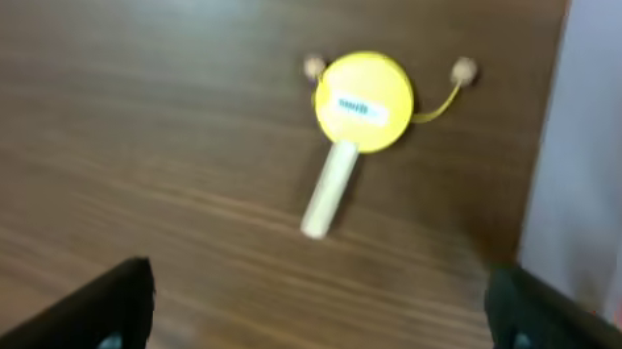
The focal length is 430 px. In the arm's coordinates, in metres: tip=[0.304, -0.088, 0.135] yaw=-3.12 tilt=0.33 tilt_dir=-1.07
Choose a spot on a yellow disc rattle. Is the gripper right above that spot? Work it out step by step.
Yellow disc rattle: at (364, 100)
Where the gripper would land: (360, 150)
Error right in the picture: about 0.002 m
Error up in the picture: about 0.026 m
Picture right, in the arm's axes = (cos(yaw), sin(yaw)) = (cos(-3.12), sin(-3.12)) = (-1.000, -0.022)
Picture up, in the arm's axes = (-sin(yaw), cos(yaw)) = (0.022, -1.000)
Move = error right * picture right + error up * picture up = 0.002 * (-1.000, -0.022) + 0.026 * (0.022, -1.000) = (-0.001, -0.026) m
New position = tip + move = (0.304, -0.088) + (-0.001, -0.026) = (0.303, -0.114) m
Distance to move = sqrt((-0.001)^2 + (-0.026)^2) = 0.026 m
Lined up (within 0.02 m)? 0.026 >= 0.02, so no
